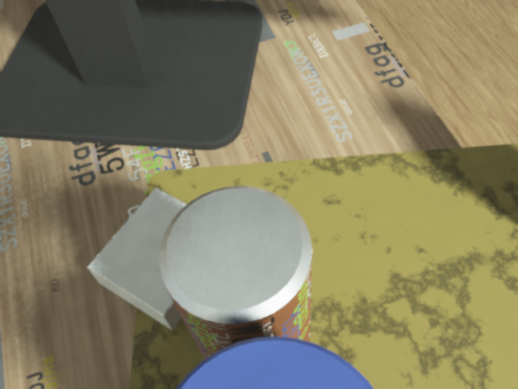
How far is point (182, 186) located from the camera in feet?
1.29

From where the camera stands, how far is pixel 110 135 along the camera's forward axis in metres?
0.41

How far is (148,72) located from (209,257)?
10.10 inches

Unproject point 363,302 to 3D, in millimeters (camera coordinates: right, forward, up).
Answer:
(65, 335, -68)

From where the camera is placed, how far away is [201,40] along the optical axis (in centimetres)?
46.7

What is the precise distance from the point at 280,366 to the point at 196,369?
0.03m

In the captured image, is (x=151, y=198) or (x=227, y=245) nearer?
(x=227, y=245)

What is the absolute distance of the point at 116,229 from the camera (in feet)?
1.24

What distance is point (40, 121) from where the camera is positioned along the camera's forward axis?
0.43m

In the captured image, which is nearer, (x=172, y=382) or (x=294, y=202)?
(x=172, y=382)

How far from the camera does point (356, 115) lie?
0.42m

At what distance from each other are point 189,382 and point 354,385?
0.178 feet

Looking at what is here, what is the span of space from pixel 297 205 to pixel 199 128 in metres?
0.10

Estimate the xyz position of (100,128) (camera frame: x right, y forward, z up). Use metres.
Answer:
(-0.124, 0.418, 0.052)

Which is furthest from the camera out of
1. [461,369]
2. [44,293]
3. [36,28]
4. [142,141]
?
[36,28]

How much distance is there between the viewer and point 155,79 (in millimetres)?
444

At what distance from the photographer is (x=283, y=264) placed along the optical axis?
0.22 metres
